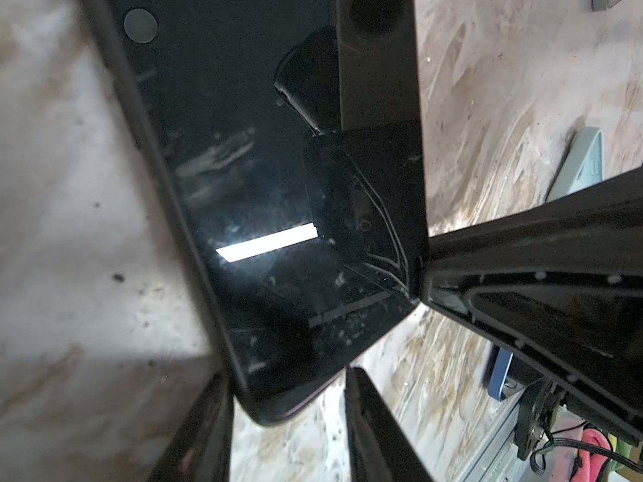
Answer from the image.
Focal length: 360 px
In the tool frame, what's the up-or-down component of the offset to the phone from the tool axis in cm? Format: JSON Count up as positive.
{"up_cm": 8.4}
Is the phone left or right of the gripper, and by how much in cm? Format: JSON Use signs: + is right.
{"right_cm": -0.6}
